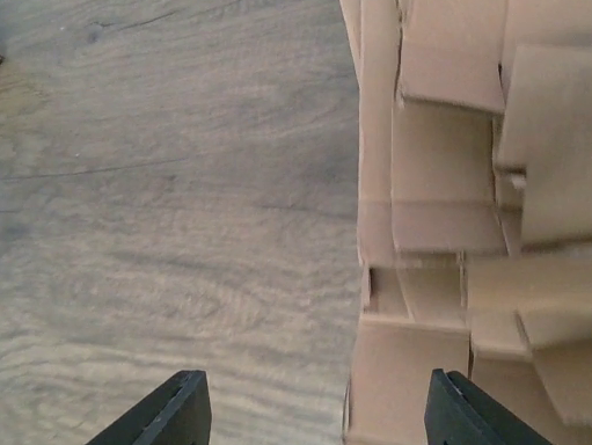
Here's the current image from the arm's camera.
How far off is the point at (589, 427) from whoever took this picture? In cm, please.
16
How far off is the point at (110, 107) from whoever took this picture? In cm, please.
39
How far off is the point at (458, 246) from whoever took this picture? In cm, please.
18
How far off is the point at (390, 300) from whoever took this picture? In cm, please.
21
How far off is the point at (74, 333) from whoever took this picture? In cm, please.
34
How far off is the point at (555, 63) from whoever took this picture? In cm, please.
18
